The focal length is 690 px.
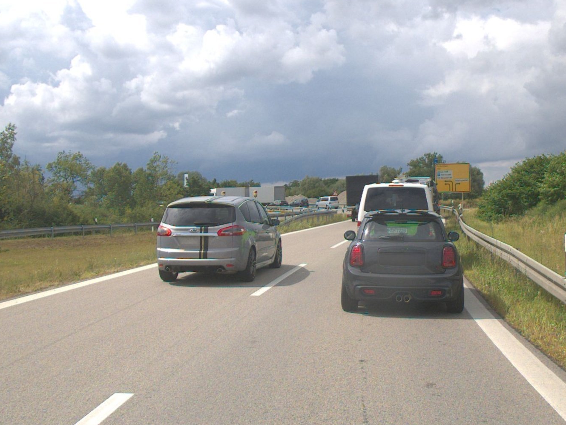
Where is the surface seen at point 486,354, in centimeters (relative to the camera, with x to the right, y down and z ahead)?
(207, 137, 690)

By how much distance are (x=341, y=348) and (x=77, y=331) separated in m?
3.37

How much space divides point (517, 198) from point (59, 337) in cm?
5162

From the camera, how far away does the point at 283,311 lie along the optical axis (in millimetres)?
9813

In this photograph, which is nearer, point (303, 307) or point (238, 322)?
point (238, 322)

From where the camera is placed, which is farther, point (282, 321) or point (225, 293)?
point (225, 293)

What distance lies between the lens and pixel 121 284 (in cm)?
1331

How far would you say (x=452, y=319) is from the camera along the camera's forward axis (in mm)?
9092

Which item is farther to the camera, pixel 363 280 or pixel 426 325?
pixel 363 280

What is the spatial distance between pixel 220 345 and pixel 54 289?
6067mm

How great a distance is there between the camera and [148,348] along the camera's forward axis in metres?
7.39

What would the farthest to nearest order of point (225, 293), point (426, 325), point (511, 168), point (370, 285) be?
1. point (511, 168)
2. point (225, 293)
3. point (370, 285)
4. point (426, 325)

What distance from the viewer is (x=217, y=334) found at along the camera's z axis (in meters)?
8.10

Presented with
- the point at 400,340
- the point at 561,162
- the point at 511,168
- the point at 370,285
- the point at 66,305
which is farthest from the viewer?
the point at 511,168

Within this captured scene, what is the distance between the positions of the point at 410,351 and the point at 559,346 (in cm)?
152

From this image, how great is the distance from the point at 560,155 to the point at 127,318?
47.2 metres

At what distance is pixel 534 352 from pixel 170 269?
7039 millimetres

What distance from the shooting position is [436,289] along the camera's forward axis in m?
9.17

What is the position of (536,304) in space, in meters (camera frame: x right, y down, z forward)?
(3.55, 1.22, 9.45)

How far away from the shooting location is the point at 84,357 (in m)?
7.03

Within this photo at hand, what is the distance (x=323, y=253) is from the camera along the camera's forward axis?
2043 centimetres

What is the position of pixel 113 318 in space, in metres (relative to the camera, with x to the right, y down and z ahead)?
(-2.27, 1.35, 9.39)

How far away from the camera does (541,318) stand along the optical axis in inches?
342
